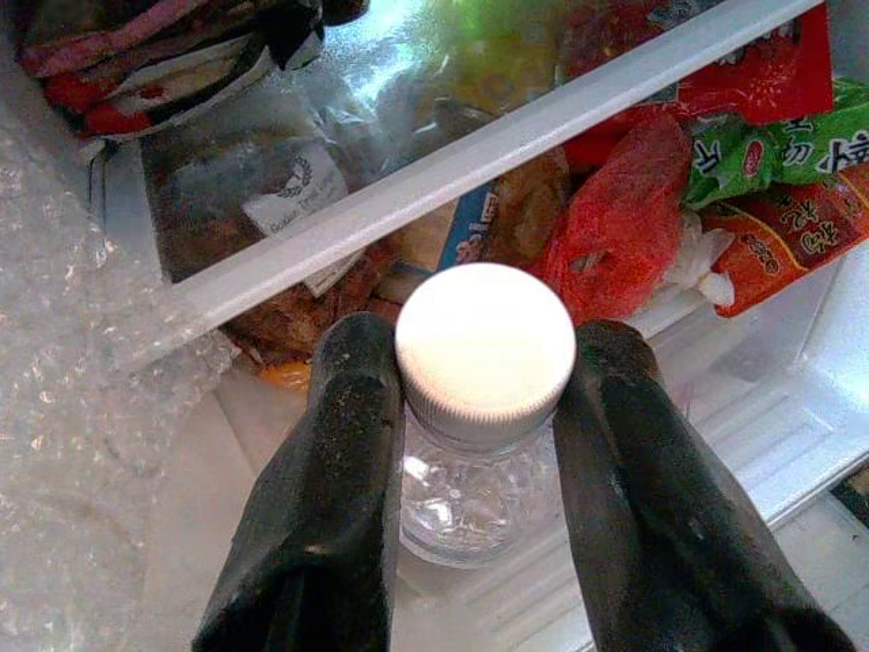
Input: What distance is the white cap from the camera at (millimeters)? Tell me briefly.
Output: The camera is 87 millimetres from the white cap.
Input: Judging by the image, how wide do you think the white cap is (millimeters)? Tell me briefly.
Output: Around 28 millimetres across.
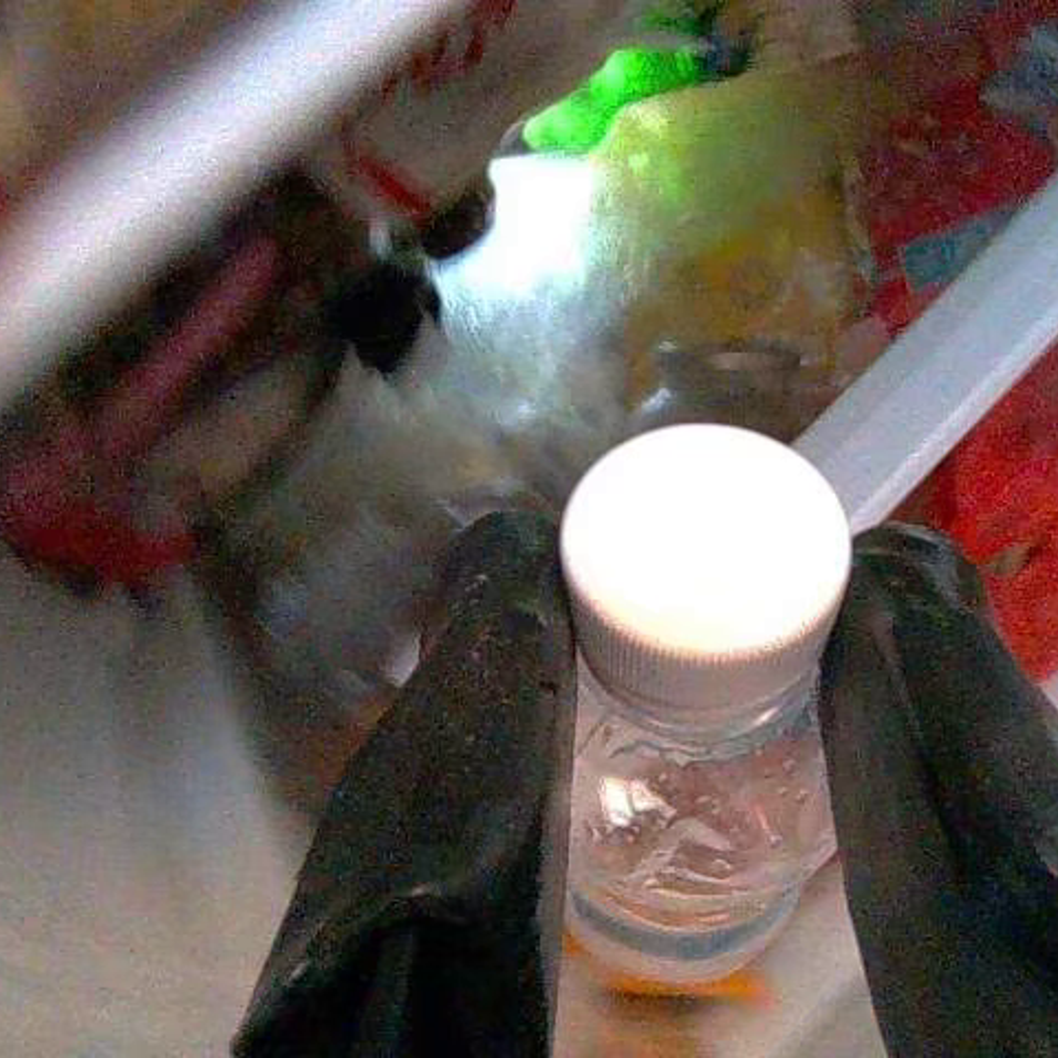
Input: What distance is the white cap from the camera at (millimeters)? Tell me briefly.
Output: The camera is 85 millimetres from the white cap.
